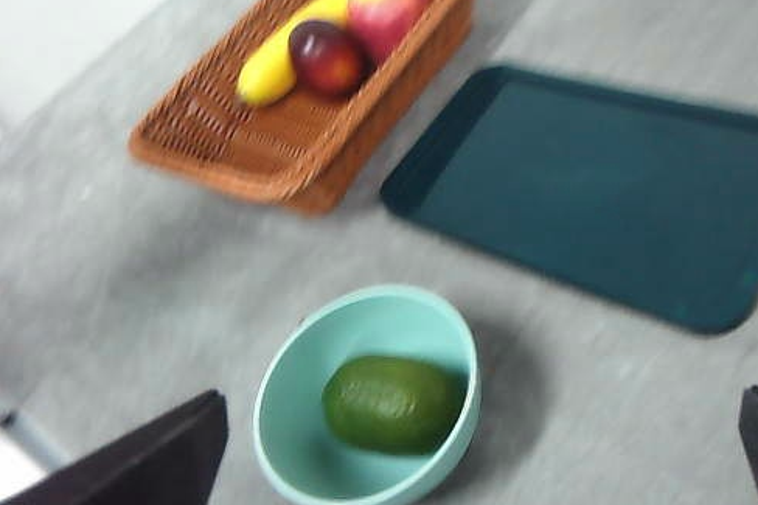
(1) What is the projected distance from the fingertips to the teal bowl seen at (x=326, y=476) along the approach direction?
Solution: Approximately 7.3in.
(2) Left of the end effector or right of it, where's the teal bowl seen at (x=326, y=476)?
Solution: For the teal bowl seen at (x=326, y=476), it's left.
